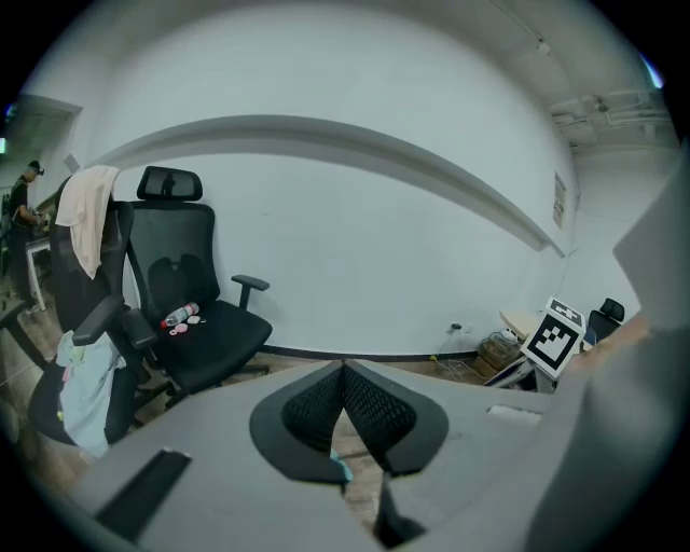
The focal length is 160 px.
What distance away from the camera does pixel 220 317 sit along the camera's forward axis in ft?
2.401

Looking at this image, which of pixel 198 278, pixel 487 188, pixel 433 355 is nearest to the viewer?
pixel 198 278

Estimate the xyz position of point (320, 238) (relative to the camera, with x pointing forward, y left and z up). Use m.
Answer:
(0.928, 0.140, 0.222)

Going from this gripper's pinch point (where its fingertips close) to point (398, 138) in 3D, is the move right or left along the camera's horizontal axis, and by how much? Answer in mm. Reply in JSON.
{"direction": "right", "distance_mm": 262}

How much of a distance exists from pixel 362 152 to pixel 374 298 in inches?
35.81

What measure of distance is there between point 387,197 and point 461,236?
2.092 ft

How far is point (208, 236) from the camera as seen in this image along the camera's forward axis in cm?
77.6

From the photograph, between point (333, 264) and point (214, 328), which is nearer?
point (214, 328)

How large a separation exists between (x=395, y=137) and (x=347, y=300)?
0.981 m

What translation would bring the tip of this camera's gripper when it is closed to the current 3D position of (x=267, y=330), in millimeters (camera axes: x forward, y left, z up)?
(659, 402, -221)

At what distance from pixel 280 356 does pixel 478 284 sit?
67.81 inches

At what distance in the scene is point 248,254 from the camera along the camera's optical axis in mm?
905

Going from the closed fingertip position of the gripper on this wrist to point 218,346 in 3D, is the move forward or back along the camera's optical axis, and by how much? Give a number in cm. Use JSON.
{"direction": "forward", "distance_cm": 45.6}

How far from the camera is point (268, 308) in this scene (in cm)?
102.8

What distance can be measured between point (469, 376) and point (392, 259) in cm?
140.5

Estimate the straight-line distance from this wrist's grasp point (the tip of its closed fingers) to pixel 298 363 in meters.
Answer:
1.217

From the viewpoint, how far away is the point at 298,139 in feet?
2.415

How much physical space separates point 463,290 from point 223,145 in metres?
1.977

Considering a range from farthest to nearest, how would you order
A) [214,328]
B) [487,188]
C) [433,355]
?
1. [433,355]
2. [487,188]
3. [214,328]

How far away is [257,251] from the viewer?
0.906 meters

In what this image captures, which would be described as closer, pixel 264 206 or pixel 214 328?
pixel 214 328

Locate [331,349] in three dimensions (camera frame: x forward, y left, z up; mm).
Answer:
(1186, 102, -560)

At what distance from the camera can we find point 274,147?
73.3 cm

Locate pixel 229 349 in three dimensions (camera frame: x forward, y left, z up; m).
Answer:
(0.575, 0.492, -0.310)

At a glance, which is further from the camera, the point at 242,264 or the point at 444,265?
the point at 444,265

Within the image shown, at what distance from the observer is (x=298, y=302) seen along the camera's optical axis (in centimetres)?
103.5

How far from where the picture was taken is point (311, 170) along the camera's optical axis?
80.3 centimetres
